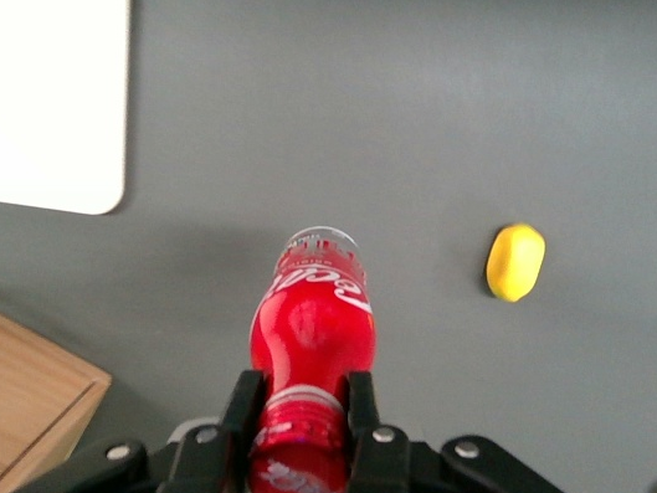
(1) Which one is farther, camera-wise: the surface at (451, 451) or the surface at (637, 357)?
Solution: The surface at (637, 357)
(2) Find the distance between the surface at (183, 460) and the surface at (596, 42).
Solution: 53.9 centimeters
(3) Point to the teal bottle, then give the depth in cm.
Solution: I don't see the teal bottle anywhere in the frame.
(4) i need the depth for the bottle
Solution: 15.5 centimeters
